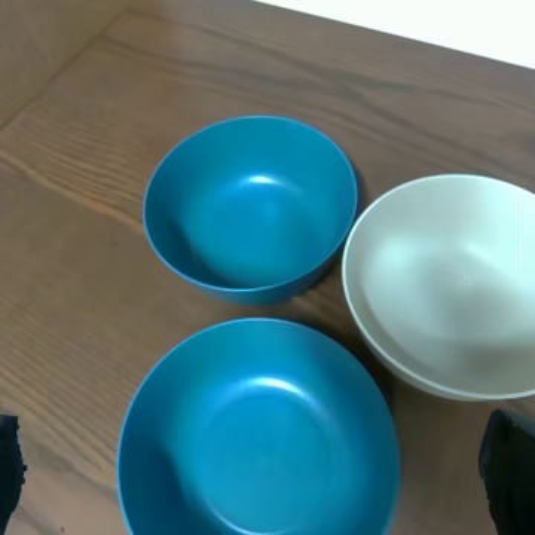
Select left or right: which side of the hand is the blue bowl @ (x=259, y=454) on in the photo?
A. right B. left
A
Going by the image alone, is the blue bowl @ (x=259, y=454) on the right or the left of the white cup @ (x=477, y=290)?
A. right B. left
B
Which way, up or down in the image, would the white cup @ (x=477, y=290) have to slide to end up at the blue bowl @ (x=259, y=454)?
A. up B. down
B
